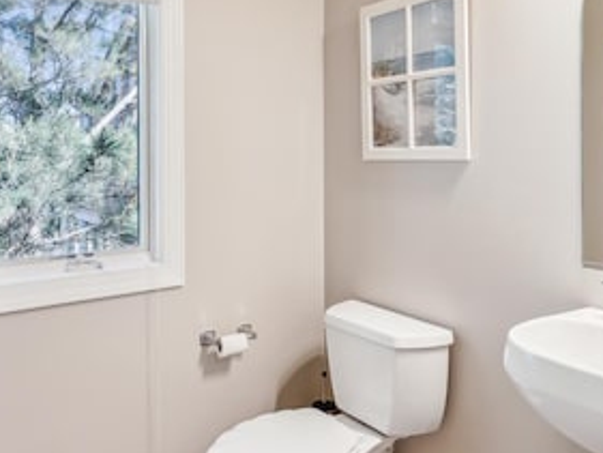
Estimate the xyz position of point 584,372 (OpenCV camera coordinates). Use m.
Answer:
(0.55, 0.28, 1.15)

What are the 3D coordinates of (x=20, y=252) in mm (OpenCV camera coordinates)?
(-902, 72, 1804)

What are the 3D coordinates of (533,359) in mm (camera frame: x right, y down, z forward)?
(492, 273, 1248)

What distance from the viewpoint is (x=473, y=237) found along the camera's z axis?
70.5 inches

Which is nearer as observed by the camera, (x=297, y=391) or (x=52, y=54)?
(x=52, y=54)

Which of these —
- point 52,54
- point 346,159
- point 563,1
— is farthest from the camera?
point 346,159

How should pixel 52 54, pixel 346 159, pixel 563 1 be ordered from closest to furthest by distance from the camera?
pixel 563 1
pixel 52 54
pixel 346 159

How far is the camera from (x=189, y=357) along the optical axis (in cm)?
207

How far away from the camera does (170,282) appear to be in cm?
198

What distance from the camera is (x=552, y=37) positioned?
5.00 ft

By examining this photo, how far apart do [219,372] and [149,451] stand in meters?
0.34

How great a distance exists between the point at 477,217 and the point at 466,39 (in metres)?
0.56

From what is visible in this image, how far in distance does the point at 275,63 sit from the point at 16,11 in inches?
36.4

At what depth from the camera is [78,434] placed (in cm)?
187

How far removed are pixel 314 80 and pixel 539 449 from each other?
1493mm

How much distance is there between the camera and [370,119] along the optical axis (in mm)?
2054

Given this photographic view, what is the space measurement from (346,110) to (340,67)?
0.18m

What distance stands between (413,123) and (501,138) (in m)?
0.33

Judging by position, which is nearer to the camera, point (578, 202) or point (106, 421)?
point (578, 202)

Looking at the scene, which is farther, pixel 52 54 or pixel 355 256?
pixel 355 256

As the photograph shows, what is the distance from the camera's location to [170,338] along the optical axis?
202 cm

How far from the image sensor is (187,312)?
80.7 inches

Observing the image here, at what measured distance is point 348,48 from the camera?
7.09ft
